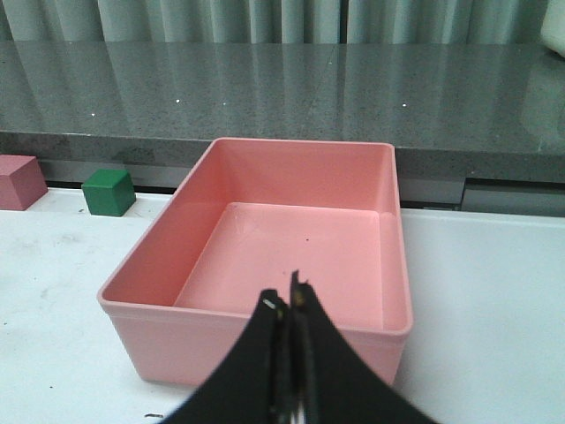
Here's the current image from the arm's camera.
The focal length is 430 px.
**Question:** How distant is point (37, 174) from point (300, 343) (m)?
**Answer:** 0.692 metres.

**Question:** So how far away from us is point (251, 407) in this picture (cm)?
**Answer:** 6.5 centimetres.

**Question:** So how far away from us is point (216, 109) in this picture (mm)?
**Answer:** 715 millimetres.

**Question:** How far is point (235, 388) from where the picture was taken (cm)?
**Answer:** 7.1 centimetres.

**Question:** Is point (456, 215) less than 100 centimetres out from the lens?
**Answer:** Yes.

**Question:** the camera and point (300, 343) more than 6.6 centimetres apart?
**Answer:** Yes.

